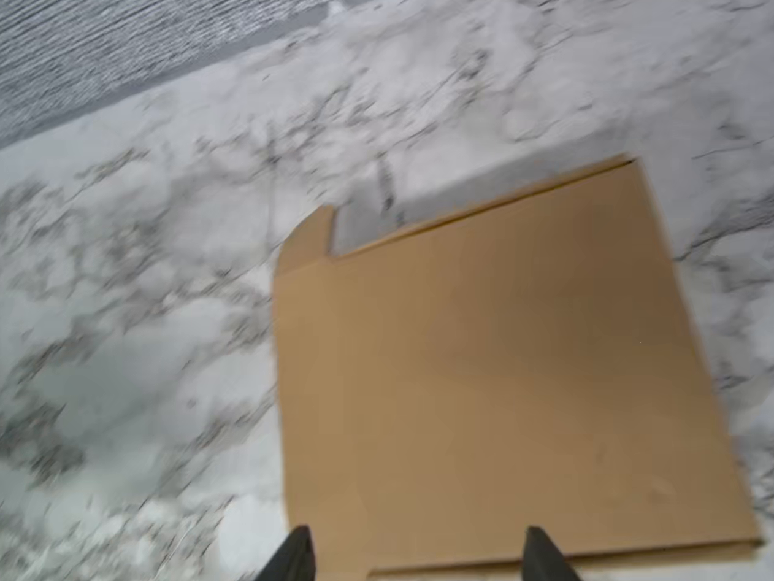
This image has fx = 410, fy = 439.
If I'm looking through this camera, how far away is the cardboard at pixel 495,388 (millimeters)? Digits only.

183

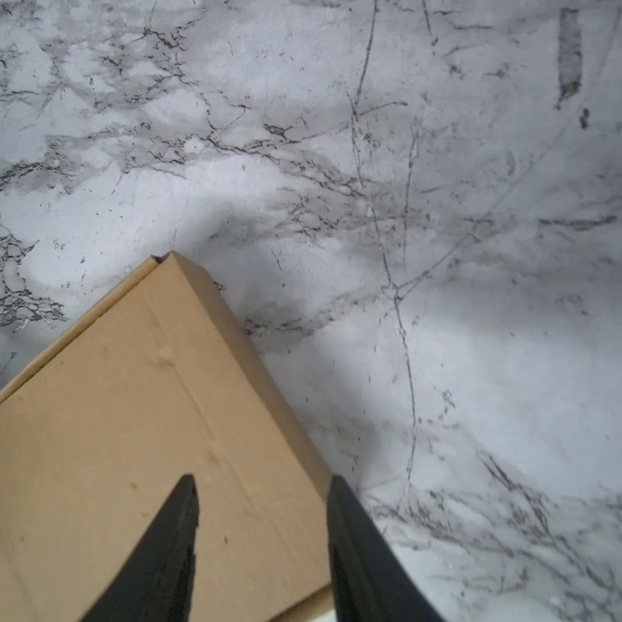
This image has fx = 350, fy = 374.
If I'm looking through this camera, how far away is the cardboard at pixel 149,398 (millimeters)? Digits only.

163

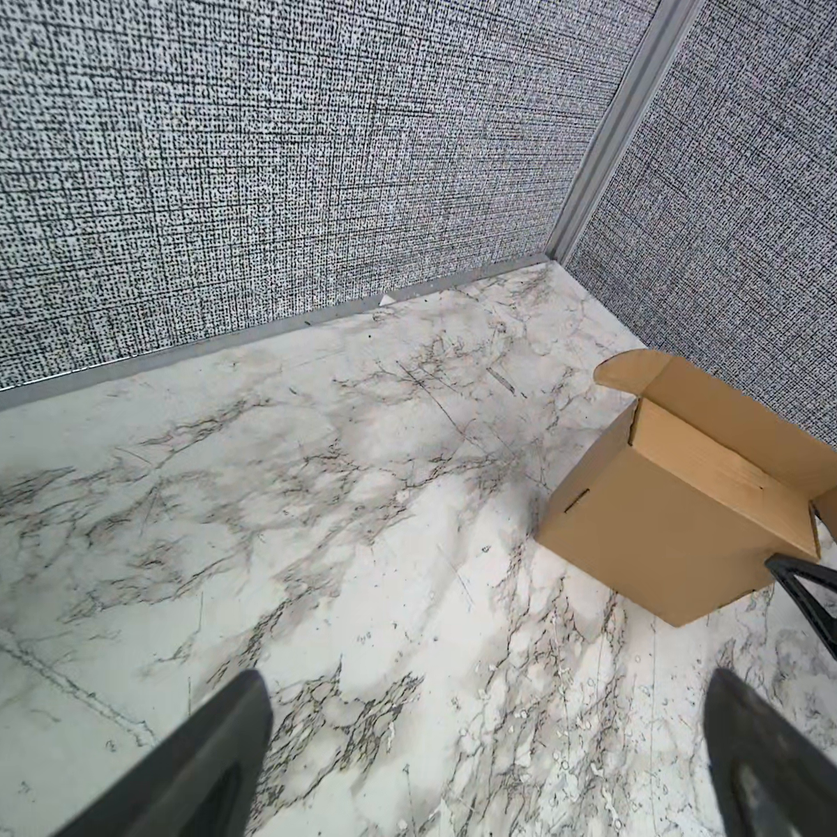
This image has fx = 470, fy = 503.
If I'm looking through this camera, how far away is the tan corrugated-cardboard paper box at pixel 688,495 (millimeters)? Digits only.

317

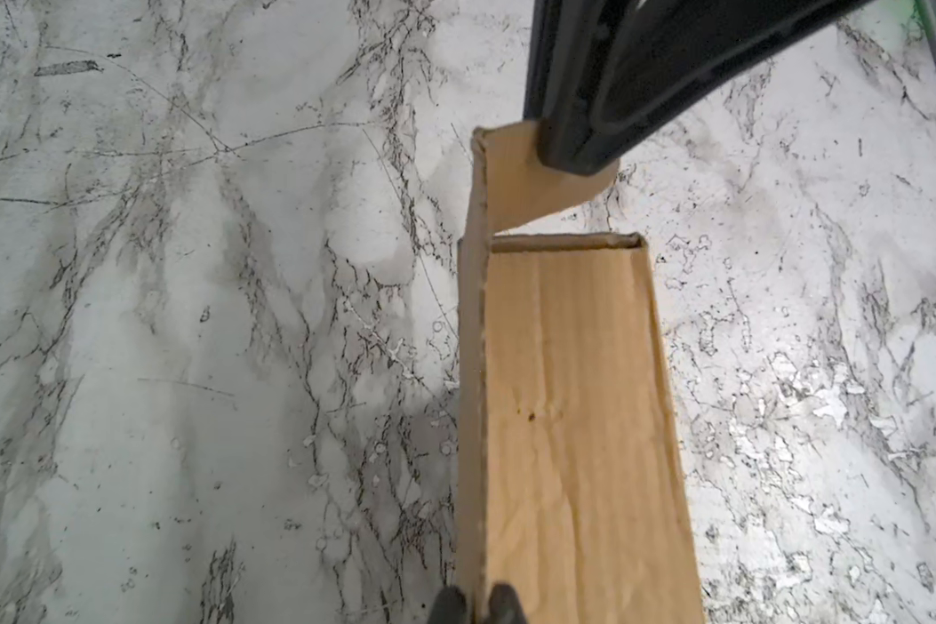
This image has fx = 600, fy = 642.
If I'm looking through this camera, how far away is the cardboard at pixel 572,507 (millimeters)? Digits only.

123

